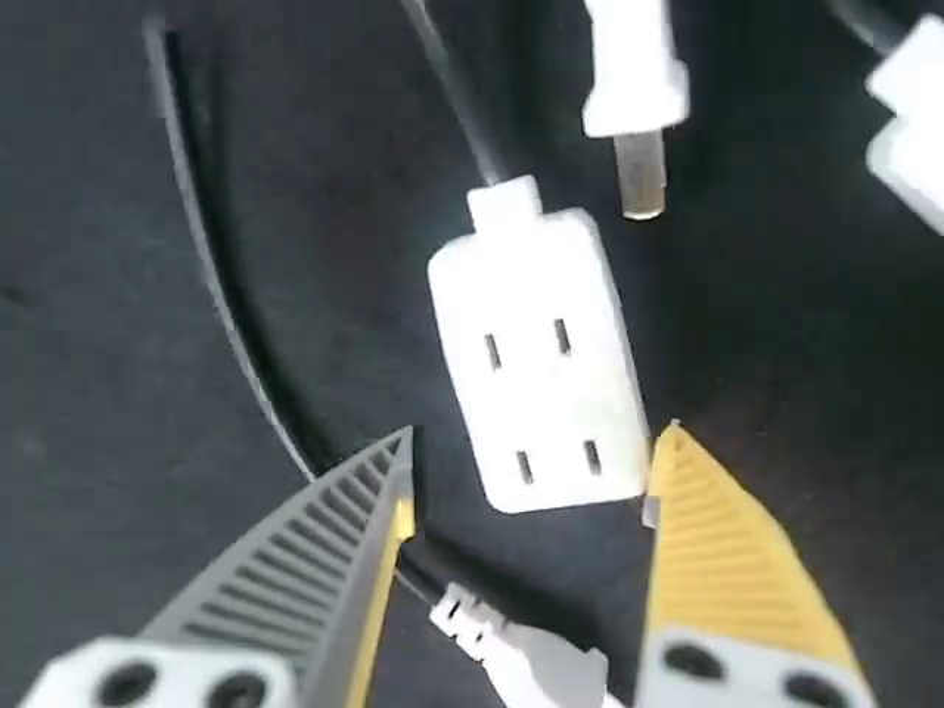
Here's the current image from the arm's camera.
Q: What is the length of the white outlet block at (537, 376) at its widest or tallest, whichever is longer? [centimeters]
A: Roughly 5.6 centimeters.
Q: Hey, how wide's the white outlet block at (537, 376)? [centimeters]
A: Roughly 3.0 centimeters.
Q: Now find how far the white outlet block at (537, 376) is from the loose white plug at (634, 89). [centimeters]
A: Roughly 4.6 centimeters.
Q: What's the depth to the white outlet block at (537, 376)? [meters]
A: Roughly 0.112 meters.
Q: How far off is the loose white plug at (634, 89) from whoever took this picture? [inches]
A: Roughly 3.7 inches.
